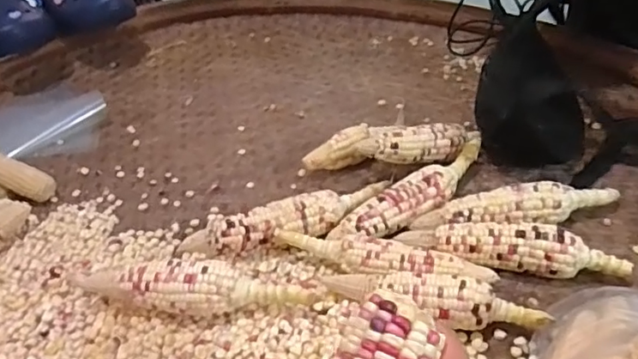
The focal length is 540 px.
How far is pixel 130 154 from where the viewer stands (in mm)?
812

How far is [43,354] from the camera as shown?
0.50 m

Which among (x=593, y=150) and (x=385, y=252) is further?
(x=593, y=150)

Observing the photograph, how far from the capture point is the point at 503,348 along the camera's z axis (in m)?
0.49

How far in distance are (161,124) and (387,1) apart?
506 mm

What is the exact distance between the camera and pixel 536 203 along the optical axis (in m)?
0.59

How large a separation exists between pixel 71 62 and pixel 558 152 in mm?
856

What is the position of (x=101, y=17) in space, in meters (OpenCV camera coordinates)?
(-0.387, -0.288, 0.962)

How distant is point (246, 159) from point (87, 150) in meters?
0.26

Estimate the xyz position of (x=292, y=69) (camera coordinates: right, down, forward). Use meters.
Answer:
(-0.048, -0.202, 0.991)

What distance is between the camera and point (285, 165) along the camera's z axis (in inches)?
29.08

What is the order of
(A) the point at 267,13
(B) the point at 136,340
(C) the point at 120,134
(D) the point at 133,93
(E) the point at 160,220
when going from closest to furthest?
(B) the point at 136,340 < (E) the point at 160,220 < (C) the point at 120,134 < (D) the point at 133,93 < (A) the point at 267,13

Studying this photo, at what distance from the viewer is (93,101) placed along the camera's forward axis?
0.87m

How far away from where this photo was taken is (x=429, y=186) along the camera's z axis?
61.5 cm

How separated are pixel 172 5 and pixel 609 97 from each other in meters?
0.86

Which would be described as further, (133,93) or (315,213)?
(133,93)

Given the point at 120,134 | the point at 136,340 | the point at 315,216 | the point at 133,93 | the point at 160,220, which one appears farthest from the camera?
the point at 133,93

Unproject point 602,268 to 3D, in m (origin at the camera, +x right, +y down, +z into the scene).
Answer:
(0.281, 0.088, 0.535)

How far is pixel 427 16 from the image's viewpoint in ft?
3.31

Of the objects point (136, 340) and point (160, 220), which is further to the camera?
point (160, 220)

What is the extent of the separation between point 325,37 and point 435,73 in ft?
0.84

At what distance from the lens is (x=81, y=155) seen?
82.0 centimetres

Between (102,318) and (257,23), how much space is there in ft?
2.50
